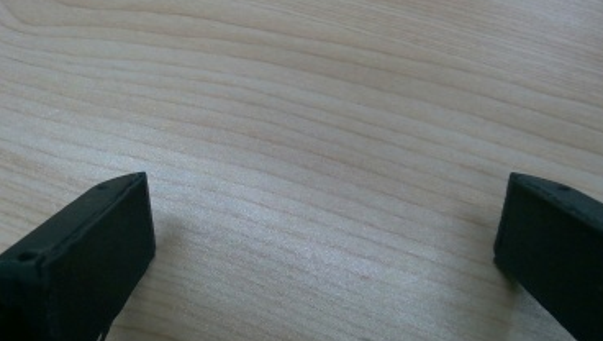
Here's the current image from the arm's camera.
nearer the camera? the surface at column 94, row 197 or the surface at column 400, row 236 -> The surface at column 94, row 197.
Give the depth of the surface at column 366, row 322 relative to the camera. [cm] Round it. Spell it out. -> Nine centimetres.
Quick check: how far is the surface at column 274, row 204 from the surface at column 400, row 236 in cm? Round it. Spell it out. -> Four centimetres.
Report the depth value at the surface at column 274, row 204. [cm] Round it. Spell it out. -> Ten centimetres.
